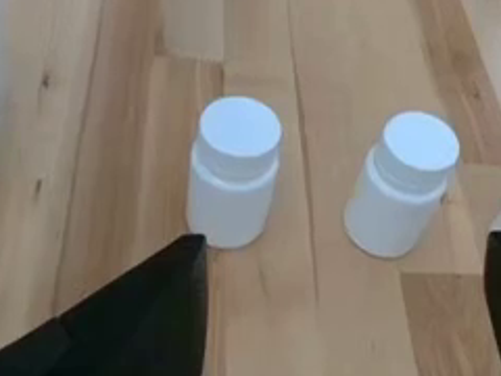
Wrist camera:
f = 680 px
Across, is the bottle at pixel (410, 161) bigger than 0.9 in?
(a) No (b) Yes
b

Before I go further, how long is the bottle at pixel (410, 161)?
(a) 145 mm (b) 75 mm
b

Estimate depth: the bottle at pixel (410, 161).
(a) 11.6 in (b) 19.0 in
a

